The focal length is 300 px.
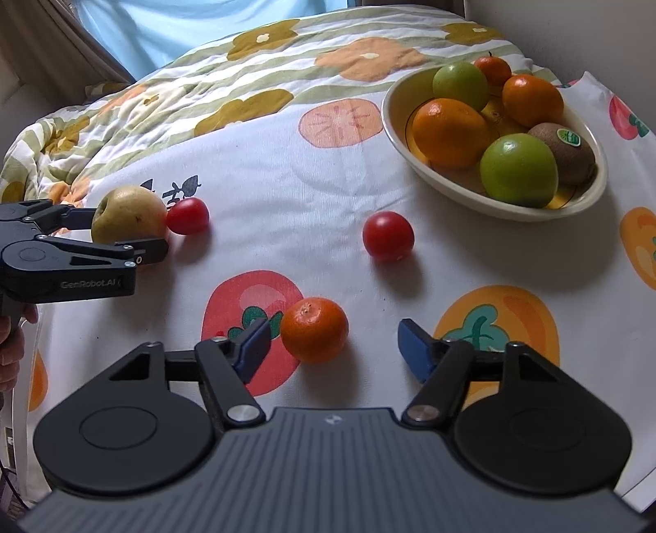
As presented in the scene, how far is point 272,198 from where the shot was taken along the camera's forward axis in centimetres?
24.1

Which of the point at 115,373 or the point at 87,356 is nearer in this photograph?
the point at 115,373

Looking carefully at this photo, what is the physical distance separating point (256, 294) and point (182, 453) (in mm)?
161

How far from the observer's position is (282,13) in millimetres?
1135

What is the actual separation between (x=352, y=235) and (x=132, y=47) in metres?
1.690

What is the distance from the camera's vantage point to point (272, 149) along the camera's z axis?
0.901 ft

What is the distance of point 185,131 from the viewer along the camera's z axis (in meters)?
0.683

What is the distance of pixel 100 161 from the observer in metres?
0.730

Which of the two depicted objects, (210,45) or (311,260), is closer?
(311,260)

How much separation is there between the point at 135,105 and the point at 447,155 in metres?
1.068

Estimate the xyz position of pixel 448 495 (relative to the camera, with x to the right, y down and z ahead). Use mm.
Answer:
(18, 38, 34)

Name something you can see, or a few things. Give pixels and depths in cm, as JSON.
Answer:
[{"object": "cloth", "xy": [287, 172], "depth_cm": 25.4}, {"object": "small orange mandarin", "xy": [314, 330], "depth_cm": 15.5}, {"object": "cream oval bowl", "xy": [394, 123], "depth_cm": 22.4}]

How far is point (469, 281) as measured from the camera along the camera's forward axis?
0.589 feet

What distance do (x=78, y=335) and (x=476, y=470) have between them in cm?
31.4

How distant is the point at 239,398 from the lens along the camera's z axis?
0.206 ft

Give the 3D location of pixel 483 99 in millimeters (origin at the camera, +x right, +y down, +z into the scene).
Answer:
(134, -136, 223)

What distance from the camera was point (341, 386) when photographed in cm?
16.1

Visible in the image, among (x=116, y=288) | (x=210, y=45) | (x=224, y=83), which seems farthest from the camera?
(x=210, y=45)
